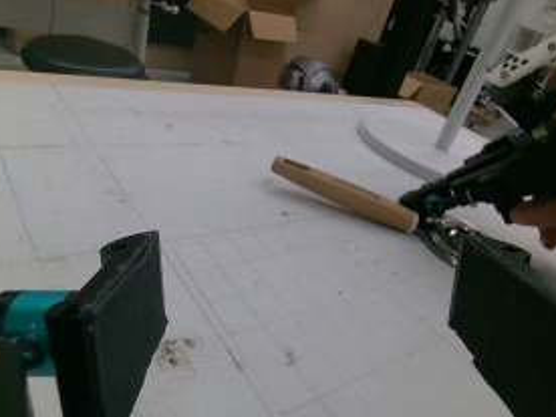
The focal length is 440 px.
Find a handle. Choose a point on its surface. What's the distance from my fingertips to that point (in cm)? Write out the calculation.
Where the fingertips would meet: pixel (303, 268), depth ≈ 11.4 cm
Handle: pixel (359, 200), depth ≈ 34.3 cm
Forward = object depth − fingertip depth = 34.3 − 11.4 = 22.9 cm
Right of the fingertips ≈ 6.4 cm
Down from the fingertips ≈ -3.8 cm
Straight-line distance = √(forward² + right² + down²) = √(22.9² + 6.4² + (-3.8)²) = 24.1 cm
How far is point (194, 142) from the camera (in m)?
0.390
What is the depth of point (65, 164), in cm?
30.5
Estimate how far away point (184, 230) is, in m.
0.276
